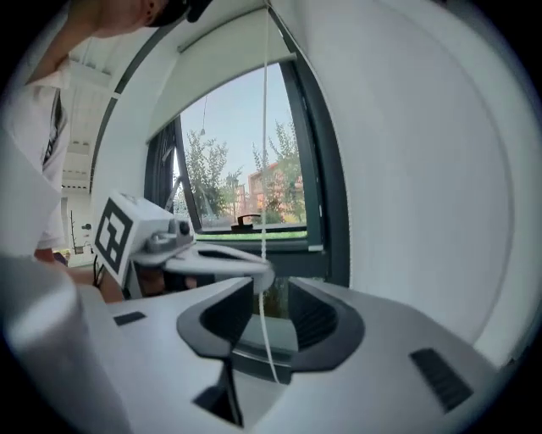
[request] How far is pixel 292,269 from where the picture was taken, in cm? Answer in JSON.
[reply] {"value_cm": 29.9}
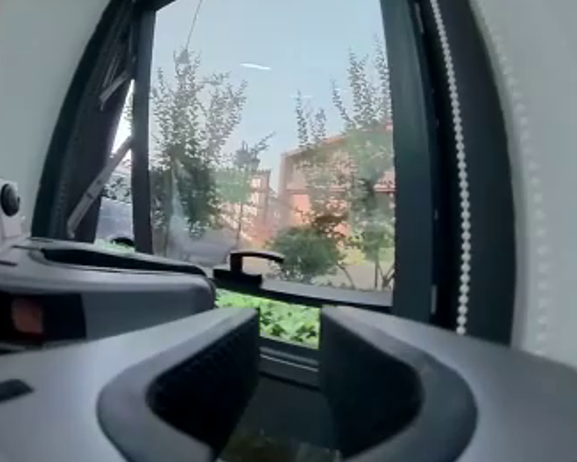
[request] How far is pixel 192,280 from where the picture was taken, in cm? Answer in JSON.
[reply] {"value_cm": 12.6}
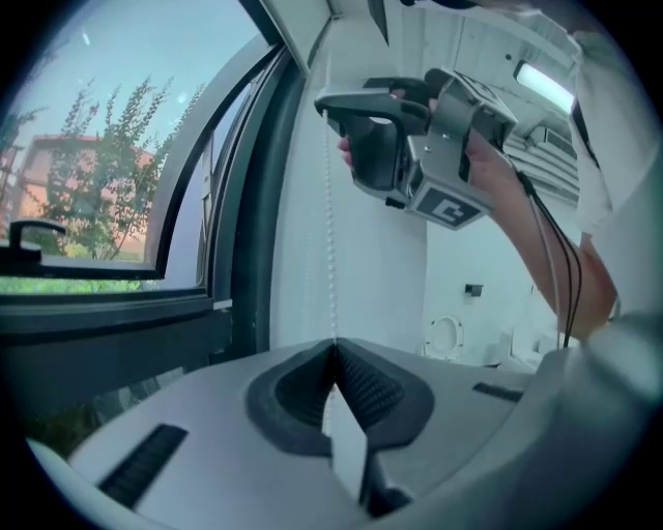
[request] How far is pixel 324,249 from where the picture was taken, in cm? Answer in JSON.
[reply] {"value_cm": 22.5}
